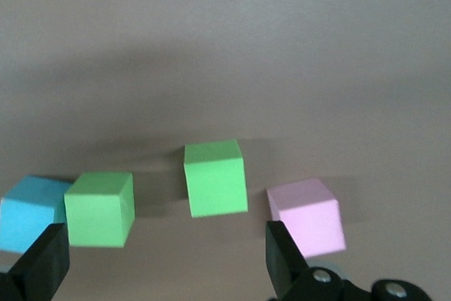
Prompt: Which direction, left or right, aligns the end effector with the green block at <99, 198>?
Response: Left.

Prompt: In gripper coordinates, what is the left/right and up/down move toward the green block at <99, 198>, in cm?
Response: Left: 8.1 cm; down: 6.0 cm.

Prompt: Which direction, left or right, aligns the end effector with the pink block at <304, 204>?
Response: Right.

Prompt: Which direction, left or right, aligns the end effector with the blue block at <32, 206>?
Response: Left.

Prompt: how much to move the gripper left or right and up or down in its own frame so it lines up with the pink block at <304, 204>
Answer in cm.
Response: Right: 13.5 cm; down: 6.9 cm.

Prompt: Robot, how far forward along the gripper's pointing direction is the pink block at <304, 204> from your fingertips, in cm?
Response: 18.5 cm.

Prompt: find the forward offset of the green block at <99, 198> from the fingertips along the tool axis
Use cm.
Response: 18.0 cm.

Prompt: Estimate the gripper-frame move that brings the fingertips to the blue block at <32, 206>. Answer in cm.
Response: Left: 15.4 cm; down: 7.1 cm; forward: 18.5 cm.

